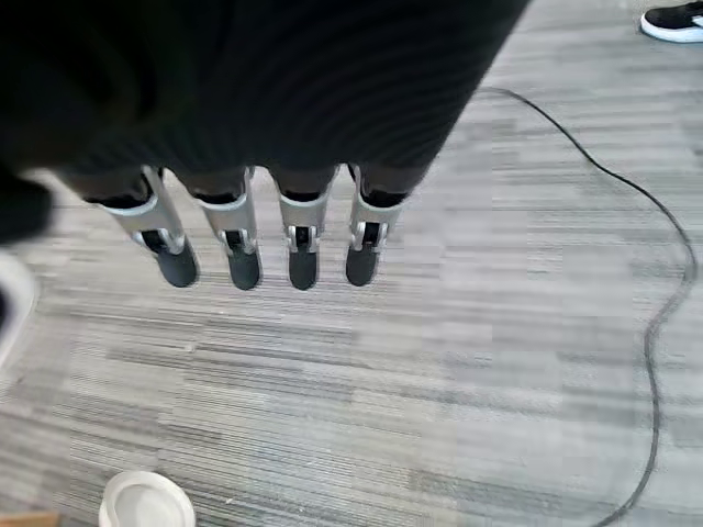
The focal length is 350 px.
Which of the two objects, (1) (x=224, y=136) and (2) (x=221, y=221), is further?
(2) (x=221, y=221)

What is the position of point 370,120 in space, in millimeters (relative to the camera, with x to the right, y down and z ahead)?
(7, -30, 66)

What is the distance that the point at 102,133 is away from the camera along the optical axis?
0.187ft

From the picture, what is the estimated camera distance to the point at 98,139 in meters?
0.058

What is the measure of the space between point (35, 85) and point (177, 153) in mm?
22

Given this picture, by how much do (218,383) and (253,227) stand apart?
0.637m

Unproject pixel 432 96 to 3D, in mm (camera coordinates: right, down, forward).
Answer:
(18, -34, 64)

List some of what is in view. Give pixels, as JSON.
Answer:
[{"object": "cable", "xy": [648, 329]}]

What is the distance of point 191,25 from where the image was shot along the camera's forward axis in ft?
0.152

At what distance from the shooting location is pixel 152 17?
0.145 ft

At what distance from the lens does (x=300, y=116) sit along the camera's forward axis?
0.204 ft

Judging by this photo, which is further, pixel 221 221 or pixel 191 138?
pixel 221 221

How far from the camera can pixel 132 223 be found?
0.328 feet

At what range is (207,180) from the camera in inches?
3.49

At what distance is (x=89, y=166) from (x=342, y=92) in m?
0.048

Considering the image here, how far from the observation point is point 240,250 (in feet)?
0.499

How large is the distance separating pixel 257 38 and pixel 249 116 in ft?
0.043
